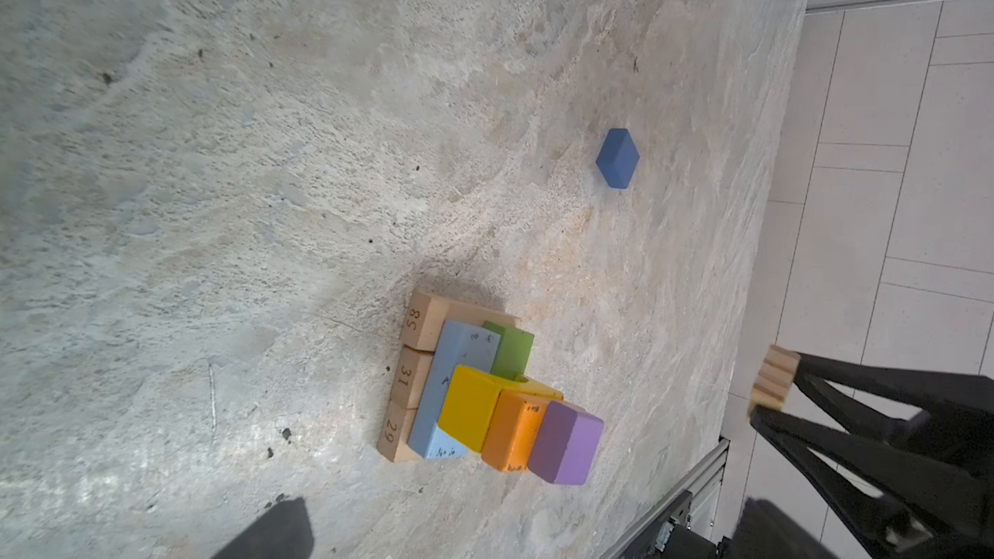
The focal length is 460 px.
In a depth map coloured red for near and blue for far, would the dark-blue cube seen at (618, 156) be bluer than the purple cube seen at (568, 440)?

Yes

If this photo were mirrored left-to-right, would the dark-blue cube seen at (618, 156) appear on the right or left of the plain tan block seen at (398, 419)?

Left

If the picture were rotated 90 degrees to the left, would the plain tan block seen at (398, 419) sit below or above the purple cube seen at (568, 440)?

Below

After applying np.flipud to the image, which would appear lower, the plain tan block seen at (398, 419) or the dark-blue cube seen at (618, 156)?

The dark-blue cube

